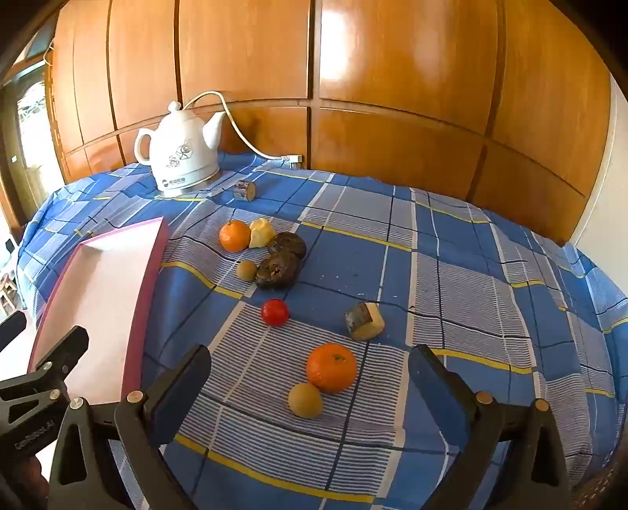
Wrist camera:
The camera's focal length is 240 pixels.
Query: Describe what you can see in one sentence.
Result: Several fruits and other small round items, a white electric kettle with its cord and a pink-edged tray lie on a blue checked cloth in front of a curved wooden panel, with black gripper jaws in the foreground.
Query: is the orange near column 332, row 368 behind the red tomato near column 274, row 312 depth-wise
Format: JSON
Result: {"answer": false}
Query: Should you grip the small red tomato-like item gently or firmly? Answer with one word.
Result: Gently
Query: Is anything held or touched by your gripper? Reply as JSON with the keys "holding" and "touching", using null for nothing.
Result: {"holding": null, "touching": null}
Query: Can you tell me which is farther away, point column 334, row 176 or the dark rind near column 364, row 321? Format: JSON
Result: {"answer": "point column 334, row 176"}
